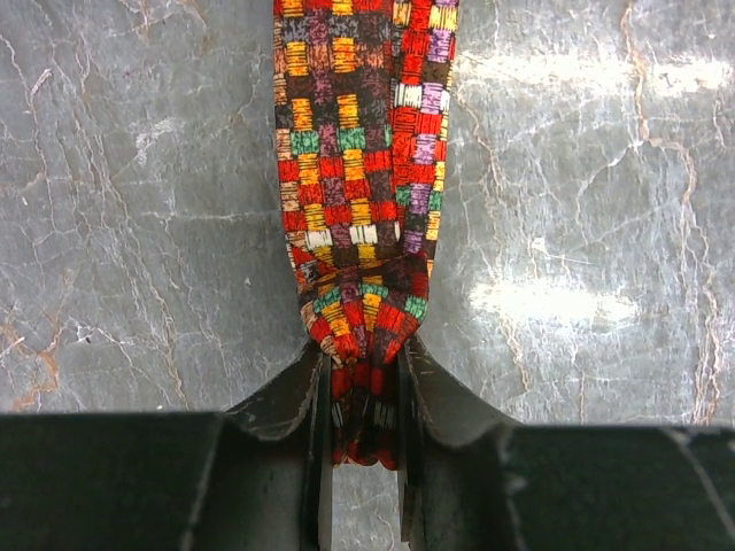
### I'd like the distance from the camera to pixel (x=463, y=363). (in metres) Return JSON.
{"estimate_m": 0.155}

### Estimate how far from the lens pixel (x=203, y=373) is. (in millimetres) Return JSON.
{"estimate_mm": 165}

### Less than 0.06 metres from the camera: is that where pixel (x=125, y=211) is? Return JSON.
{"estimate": false}

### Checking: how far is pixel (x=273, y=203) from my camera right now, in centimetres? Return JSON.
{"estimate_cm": 14.7}

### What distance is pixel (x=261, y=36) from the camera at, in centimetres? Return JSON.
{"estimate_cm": 13.5}

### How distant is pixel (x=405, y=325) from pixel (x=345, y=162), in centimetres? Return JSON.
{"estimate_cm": 4.9}

